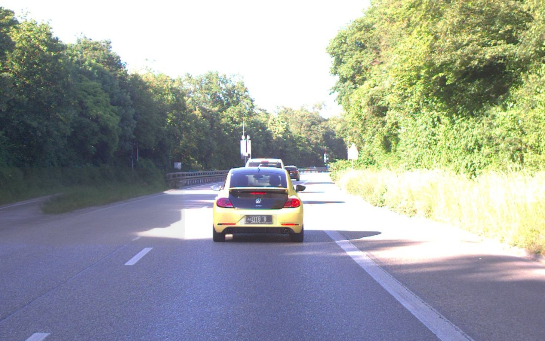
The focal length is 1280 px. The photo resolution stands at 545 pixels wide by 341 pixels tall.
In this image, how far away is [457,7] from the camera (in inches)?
1645

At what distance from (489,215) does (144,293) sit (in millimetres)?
14371

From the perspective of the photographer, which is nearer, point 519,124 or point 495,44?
point 519,124

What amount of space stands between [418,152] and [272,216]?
153 ft

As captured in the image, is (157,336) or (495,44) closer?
(157,336)

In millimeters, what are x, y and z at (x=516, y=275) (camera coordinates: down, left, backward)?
(1445, -3371, -17753)

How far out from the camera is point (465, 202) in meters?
31.8

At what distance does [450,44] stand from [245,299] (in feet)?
85.2

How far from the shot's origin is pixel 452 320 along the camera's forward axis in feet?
41.3

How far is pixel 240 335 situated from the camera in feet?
37.1

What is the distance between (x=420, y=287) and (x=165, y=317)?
4.53m

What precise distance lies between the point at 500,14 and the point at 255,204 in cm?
1974

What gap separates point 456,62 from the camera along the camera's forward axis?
4470 cm

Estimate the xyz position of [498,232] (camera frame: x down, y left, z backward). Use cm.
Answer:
(126, -464, -2638)

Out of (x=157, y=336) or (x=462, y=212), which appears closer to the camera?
(x=157, y=336)

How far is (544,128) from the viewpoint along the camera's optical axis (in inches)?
1497

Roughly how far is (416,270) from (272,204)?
18.0 feet

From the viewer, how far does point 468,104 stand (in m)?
49.2

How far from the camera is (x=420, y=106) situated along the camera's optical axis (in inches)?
2335

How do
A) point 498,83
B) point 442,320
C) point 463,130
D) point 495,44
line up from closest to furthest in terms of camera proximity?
point 442,320 < point 495,44 < point 498,83 < point 463,130

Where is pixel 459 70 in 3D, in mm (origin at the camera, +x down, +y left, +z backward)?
(-3320, -6259, -42800)

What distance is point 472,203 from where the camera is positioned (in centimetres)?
3117

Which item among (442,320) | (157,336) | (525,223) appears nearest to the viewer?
(157,336)
